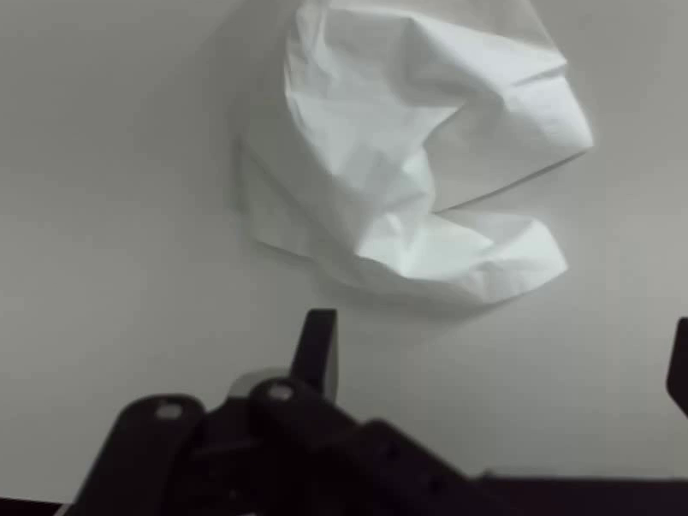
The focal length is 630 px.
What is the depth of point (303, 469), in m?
0.099
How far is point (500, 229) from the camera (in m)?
0.338
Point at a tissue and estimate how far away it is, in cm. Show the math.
Location: (404, 135)
Opposite edges: (254, 99), (593, 145)
Span in pixels = sqrt((593 - 254)^2 + (145 - 99)^2) = 342 px
True span: about 17.4 cm
Distance from the camera = focal length * true span / span in pixels = 630 * 17.4 / 342 = 32.1 cm
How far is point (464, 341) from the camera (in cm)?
37.4
